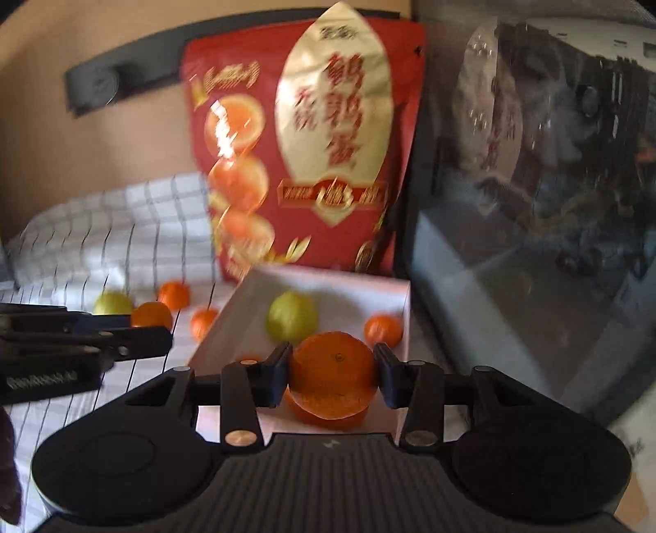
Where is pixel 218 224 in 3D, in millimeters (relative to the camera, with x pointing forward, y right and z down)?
(386, -151, -70)

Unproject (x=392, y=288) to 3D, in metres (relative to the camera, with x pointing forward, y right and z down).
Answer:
(0.348, 0.070, 0.014)

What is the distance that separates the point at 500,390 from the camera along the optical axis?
0.239 ft

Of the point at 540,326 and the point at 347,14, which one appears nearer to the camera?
the point at 540,326

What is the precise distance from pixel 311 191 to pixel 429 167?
16.8 centimetres

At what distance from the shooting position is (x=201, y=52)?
0.257m

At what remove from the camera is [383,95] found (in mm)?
271

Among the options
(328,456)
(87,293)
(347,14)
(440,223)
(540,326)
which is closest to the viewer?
(328,456)

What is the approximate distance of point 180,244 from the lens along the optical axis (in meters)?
0.440

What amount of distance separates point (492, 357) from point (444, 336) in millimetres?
87

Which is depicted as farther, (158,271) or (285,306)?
(158,271)

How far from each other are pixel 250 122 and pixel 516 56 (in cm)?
26.4

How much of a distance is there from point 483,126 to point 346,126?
0.443ft

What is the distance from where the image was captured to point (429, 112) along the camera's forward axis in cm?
32.5

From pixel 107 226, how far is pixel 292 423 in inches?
17.81

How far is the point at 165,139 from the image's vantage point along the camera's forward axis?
0.367m

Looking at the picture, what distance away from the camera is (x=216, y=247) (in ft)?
1.391

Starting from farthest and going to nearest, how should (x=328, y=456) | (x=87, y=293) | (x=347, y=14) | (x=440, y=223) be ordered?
(x=87, y=293) → (x=440, y=223) → (x=347, y=14) → (x=328, y=456)

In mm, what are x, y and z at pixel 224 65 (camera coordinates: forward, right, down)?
(263, -118, -232)

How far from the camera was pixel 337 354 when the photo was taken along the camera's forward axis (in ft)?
0.380

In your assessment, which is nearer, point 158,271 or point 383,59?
point 383,59

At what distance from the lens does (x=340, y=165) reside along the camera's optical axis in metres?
0.304

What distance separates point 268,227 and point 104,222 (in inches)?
12.83
